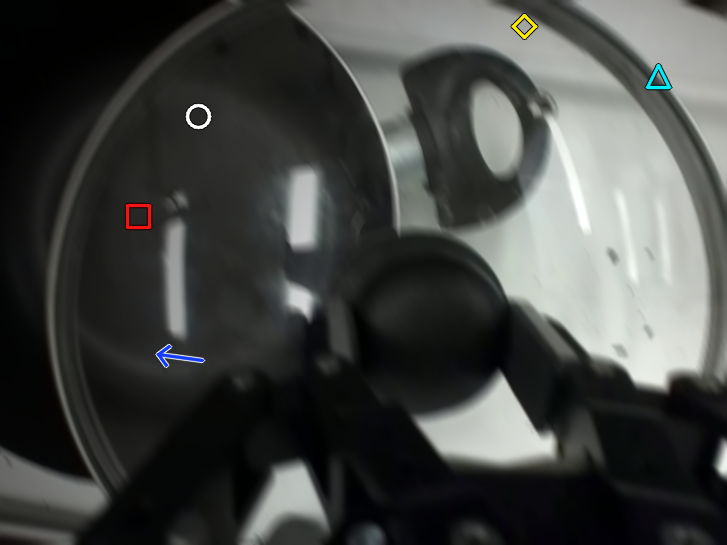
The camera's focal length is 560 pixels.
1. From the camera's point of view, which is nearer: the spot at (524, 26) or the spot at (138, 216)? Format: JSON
{"result": "spot at (138, 216)"}
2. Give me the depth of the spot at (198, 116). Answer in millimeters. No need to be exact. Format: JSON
{"result_mm": 214}
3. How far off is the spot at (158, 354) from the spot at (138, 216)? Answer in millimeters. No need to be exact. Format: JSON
{"result_mm": 56}
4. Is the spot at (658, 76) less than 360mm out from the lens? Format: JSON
{"result": true}
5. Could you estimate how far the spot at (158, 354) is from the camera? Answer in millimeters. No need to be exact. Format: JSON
{"result_mm": 219}
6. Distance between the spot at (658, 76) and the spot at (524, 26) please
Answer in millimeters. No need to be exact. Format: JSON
{"result_mm": 172}
